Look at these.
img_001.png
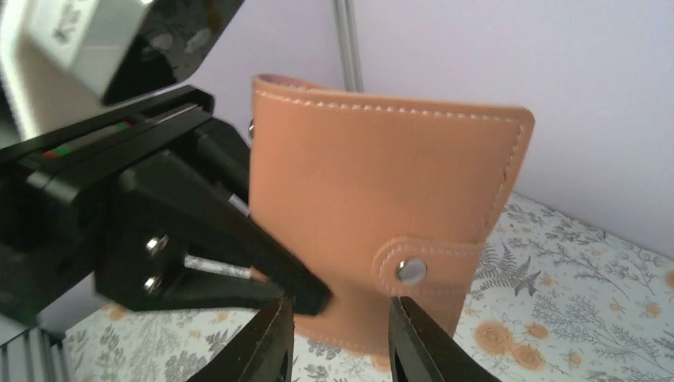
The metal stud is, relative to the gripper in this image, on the right.
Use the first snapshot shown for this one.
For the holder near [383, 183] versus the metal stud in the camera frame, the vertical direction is up.
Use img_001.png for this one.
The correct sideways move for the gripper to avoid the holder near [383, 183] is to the left.
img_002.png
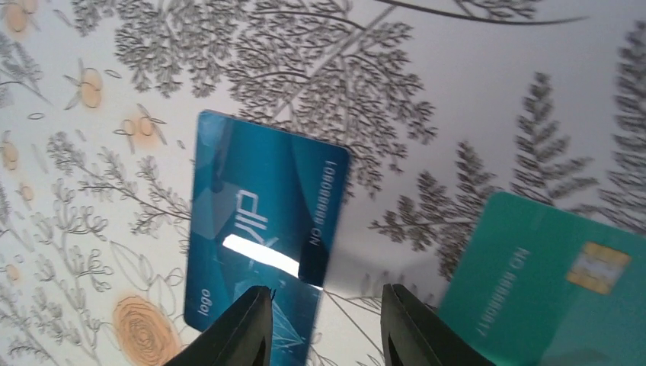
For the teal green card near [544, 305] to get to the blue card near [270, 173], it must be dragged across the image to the left.
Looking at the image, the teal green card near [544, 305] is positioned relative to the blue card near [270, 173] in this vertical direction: down.
